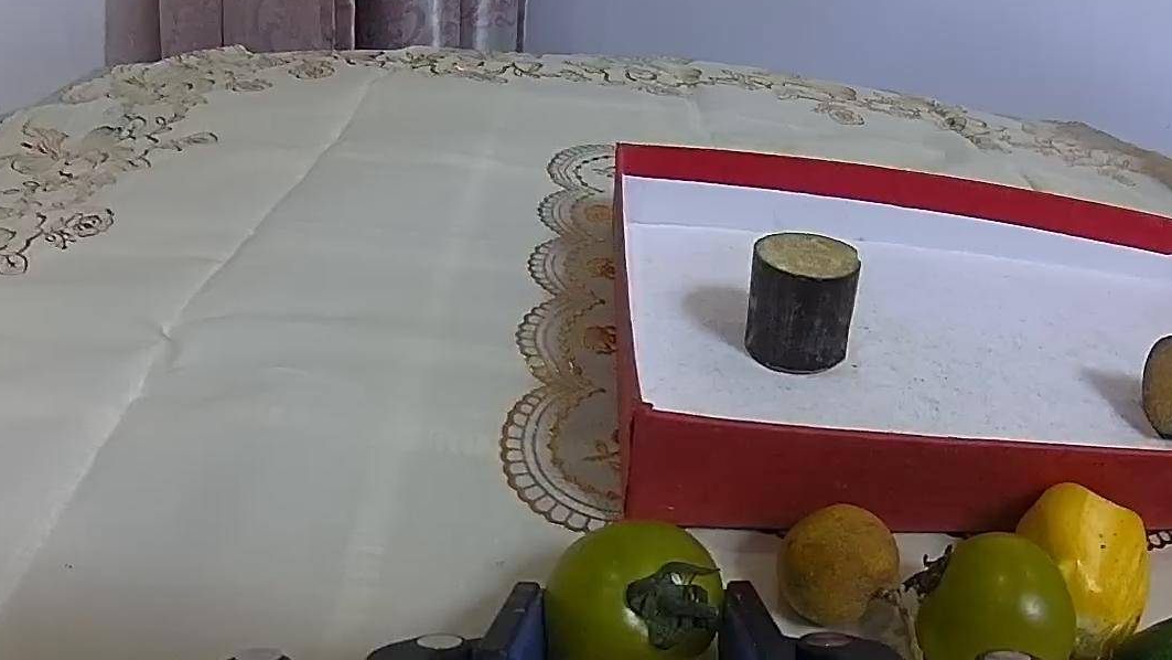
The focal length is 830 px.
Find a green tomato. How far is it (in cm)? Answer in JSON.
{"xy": [636, 595], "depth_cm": 13.7}
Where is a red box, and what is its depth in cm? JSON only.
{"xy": [1046, 301], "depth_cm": 32.3}
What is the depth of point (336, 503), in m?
0.193
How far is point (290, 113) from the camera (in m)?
0.433
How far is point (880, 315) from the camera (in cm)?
29.4
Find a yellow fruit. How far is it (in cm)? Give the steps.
Location: (838, 555)
Opposite edges: (789, 605), (882, 523)
Size in the image = sqrt((882 - 789)^2 + (605 - 523)^2) = 124 px
Real size ≈ 2.8 cm
Distance = focal length * real size / size in the image = 830 * 2.8 / 124 = 18.7 cm
